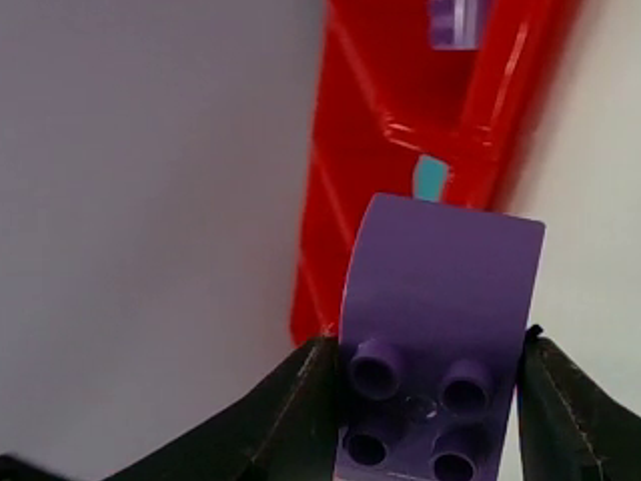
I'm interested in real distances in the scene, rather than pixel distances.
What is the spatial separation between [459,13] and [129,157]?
430mm

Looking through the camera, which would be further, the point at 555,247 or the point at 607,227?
the point at 555,247

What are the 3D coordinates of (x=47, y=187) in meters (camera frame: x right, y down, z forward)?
(-0.247, -0.048, 0.759)

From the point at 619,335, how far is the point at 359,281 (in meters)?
0.285

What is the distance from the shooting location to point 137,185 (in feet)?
2.548

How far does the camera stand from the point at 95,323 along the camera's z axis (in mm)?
764

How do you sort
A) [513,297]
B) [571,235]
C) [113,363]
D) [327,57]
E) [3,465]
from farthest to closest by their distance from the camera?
[113,363]
[327,57]
[571,235]
[3,465]
[513,297]

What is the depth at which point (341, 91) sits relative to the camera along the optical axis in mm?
578

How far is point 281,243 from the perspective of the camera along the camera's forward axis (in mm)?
805

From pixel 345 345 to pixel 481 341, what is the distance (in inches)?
0.93

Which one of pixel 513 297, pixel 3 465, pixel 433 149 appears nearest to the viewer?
pixel 513 297

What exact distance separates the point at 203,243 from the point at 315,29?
0.813ft

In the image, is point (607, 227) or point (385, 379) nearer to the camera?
point (385, 379)

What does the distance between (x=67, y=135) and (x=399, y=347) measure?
2.247 ft

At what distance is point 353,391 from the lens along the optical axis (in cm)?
13.9

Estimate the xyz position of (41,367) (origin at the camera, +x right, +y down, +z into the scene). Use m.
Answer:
(-0.250, 0.115, 0.752)

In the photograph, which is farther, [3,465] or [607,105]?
[607,105]

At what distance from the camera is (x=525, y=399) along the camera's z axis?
0.408 feet

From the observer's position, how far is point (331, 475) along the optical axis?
127mm

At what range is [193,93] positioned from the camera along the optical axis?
79.1cm

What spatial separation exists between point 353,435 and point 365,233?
1.40 inches

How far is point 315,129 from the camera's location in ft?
1.979

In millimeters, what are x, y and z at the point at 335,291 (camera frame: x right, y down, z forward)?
(14, 43, 668)
